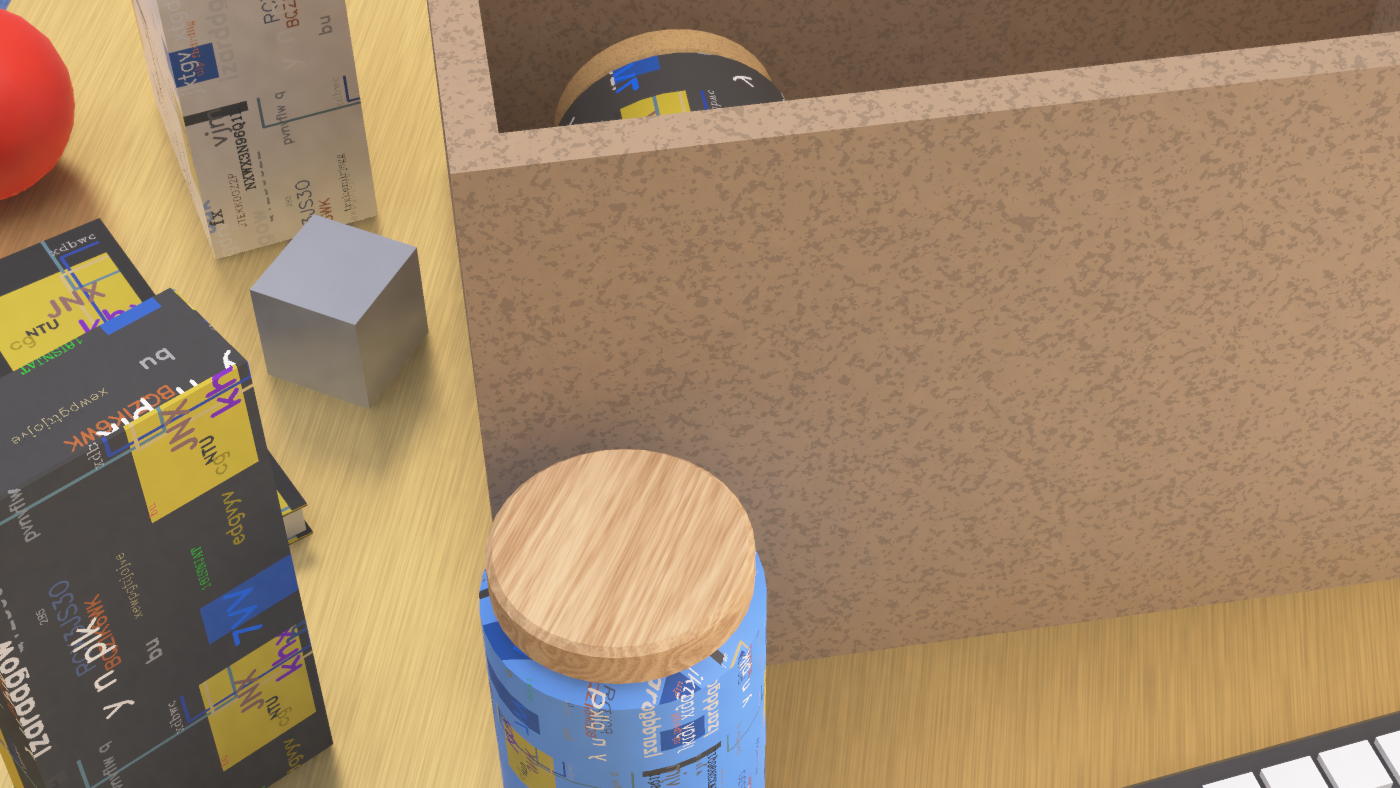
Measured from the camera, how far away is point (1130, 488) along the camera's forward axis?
2.321 feet

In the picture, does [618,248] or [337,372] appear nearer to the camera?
[618,248]

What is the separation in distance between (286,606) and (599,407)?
11.0 cm

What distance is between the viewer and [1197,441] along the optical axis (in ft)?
2.28

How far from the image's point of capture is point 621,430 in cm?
65.3

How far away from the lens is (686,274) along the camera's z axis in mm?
613

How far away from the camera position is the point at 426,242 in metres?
0.88

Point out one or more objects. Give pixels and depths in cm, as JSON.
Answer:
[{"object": "jar", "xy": [625, 628], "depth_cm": 59.4}]

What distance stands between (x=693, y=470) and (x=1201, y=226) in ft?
0.50

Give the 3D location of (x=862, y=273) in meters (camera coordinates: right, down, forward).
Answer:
(0.043, -0.032, 0.623)

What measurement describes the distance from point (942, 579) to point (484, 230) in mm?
212

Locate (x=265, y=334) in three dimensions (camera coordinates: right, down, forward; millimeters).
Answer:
(-153, -21, 819)

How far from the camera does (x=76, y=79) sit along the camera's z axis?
952 mm

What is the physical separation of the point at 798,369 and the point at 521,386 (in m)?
0.08

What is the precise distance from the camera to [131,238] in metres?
0.89

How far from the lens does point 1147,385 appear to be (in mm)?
674

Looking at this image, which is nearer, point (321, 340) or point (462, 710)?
point (462, 710)
